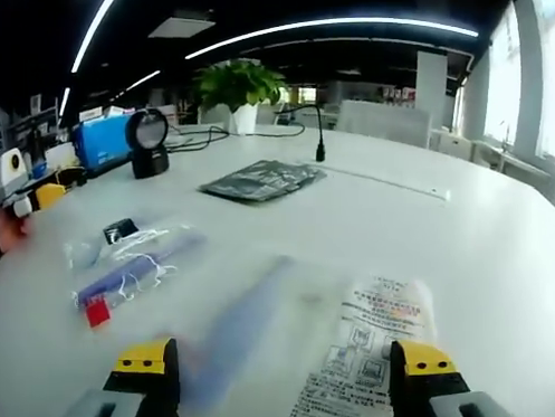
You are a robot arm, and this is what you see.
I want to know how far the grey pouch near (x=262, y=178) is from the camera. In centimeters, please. 35.5 centimeters
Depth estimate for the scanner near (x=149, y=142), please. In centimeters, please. 40.9 centimeters
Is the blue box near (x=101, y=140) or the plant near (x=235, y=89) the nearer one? the blue box
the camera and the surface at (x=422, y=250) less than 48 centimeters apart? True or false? true
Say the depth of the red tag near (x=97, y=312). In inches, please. 4.8 inches
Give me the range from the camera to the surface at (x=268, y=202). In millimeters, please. 291 millimeters
